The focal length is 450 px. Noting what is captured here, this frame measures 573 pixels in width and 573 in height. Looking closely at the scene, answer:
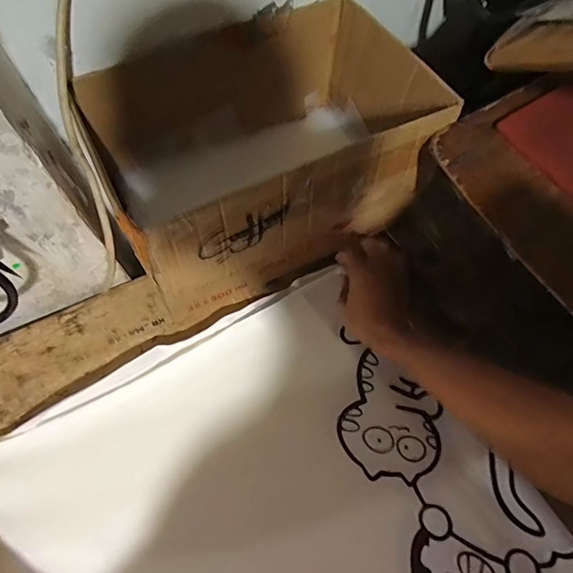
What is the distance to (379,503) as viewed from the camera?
1.540 feet

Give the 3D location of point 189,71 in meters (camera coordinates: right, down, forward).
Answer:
(-0.122, -0.271, 0.565)

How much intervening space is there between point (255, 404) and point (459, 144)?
35.3cm

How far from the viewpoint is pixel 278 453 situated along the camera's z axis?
1.584 feet

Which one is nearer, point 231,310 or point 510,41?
point 510,41

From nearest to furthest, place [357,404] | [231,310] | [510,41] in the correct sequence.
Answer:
1. [510,41]
2. [357,404]
3. [231,310]

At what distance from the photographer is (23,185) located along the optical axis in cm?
38.5

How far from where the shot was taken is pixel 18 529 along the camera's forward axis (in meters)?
0.41

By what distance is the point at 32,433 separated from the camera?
45.1 centimetres

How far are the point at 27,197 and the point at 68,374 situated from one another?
213 mm

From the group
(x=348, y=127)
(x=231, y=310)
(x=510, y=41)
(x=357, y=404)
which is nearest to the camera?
(x=510, y=41)

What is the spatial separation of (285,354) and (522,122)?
363 mm

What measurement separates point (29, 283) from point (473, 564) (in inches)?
21.52

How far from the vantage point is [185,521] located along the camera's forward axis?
435 millimetres

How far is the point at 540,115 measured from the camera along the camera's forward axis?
514 mm

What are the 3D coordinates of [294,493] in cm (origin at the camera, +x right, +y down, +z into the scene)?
(0.8, 21.5, 47.0)

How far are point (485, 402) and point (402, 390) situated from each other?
0.13m

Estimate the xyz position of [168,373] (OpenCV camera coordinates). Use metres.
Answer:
(-0.130, 0.096, 0.493)

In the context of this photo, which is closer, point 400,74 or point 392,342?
point 392,342

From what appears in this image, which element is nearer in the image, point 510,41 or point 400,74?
point 510,41

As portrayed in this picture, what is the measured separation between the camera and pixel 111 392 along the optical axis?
477 mm

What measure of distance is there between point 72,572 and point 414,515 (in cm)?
33.0

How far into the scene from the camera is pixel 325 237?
54.4 cm
